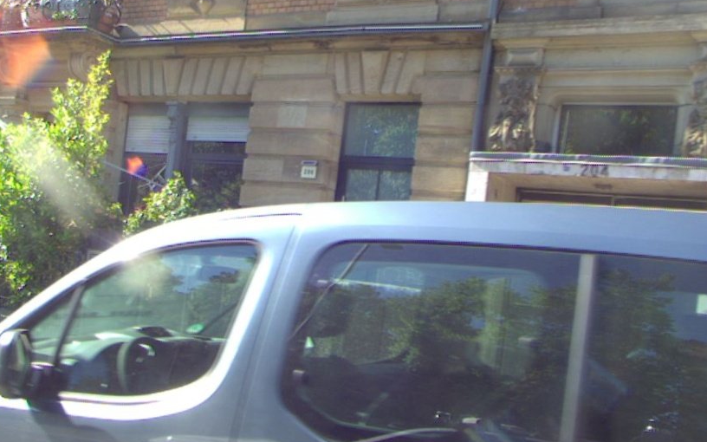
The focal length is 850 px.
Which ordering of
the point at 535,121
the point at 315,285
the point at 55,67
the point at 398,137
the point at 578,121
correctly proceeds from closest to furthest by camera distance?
the point at 315,285 → the point at 535,121 → the point at 398,137 → the point at 578,121 → the point at 55,67

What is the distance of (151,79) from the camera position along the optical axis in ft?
41.6

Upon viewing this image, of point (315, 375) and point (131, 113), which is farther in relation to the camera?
point (131, 113)

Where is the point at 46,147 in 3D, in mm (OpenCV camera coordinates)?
(-3182, -739, 8574)

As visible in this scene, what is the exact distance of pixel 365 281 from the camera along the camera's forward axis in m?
2.42

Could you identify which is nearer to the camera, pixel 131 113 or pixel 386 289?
pixel 386 289

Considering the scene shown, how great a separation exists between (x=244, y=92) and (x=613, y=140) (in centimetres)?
611

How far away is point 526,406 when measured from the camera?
6.95ft

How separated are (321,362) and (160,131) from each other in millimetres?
11033

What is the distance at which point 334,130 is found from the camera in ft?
37.2

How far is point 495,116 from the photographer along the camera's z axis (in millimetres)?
10370

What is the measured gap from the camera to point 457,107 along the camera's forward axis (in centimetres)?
1058

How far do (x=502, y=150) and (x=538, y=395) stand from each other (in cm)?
797

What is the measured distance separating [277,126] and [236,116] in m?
0.95

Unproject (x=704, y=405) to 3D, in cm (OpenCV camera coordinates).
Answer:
(77, 40, 199)

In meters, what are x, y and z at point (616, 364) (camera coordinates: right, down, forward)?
(0.60, 0.33, 2.07)

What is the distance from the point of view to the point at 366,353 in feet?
7.81

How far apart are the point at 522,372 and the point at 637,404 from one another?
0.26 metres

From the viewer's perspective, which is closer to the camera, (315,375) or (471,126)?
(315,375)

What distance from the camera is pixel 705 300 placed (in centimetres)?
211

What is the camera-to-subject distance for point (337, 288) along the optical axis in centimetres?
247

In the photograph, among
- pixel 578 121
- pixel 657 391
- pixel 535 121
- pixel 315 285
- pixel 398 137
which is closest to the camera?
pixel 657 391

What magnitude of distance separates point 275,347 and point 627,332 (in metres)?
0.91
